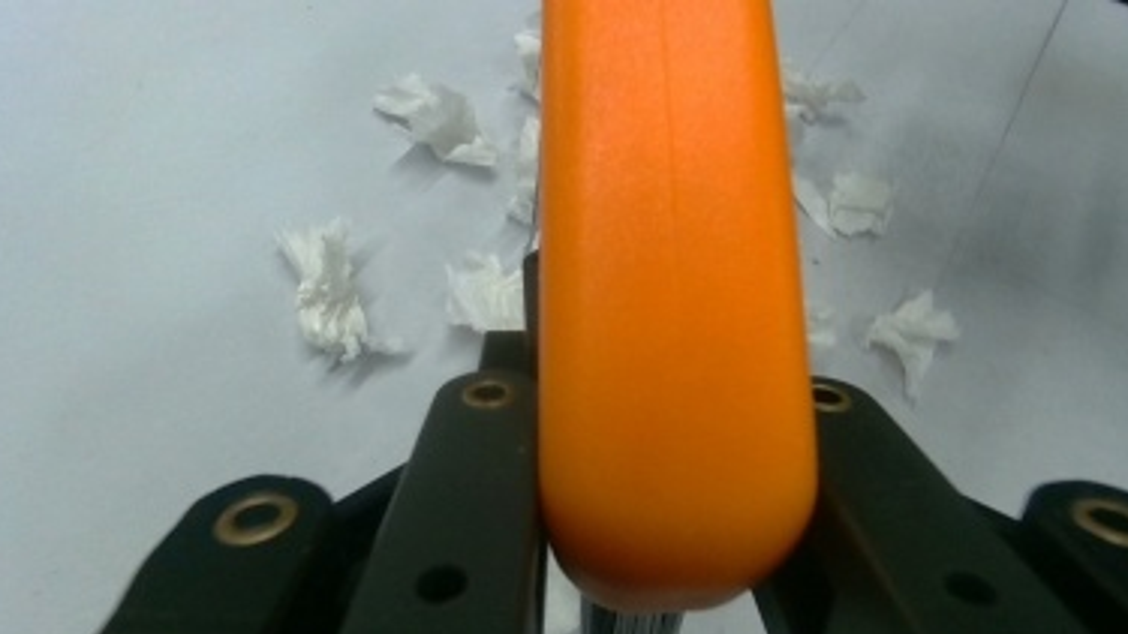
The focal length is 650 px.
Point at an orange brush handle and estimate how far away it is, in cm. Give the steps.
Position in the image: (678, 473)
Endpoints: (542, 306), (801, 306)
Span in pixels = 801 - 542 = 259 px
Real span ≈ 2.8 cm
Distance = focal length × real span / span in pixels = 650 × 2.8 / 259 = 7.0 cm
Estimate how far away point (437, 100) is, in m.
0.244
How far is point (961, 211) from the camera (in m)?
0.272
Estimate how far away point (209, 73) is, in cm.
25.7
